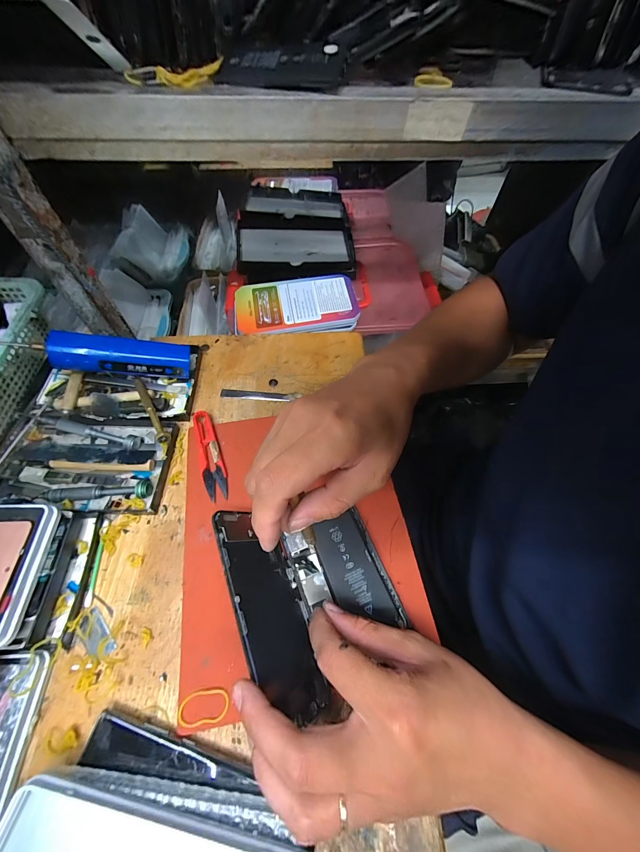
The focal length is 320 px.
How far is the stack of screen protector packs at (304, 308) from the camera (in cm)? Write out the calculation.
Edge pixels: (234, 307), (358, 302)
Actual span ≈ 18.5 cm
Span in pixels = √((358 − 234)² + (307 − 302)²) = 124 px
Depth = focal length × actual span ÷ span in pixels = 320 × 18.5 ÷ 124 = 47.7 cm
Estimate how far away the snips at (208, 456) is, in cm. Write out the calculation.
Edge pixels: (196, 411), (215, 501)
Actual span ≈ 9.6 cm
Span in pixels = √((215 − 196)² + (501 − 411)²) = 92 px
Depth = focal length × actual span ÷ span in pixels = 320 × 9.6 ÷ 92 = 33.4 cm
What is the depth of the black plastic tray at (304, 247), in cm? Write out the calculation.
Edge pixels: (237, 247), (354, 247)
Actual span ≈ 19.1 cm
Span in pixels = 354 − 237 = 117 px
Depth = focal length × actual span ÷ span in pixels = 320 × 19.1 ÷ 117 = 52.2 cm
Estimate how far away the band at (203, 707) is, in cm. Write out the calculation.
Edge pixels: (178, 707), (229, 707)
Actual span ≈ 3.7 cm
Span in pixels = 229 − 178 = 51 px
Depth = focal length × actual span ÷ span in pixels = 320 × 3.7 ÷ 51 = 23.2 cm
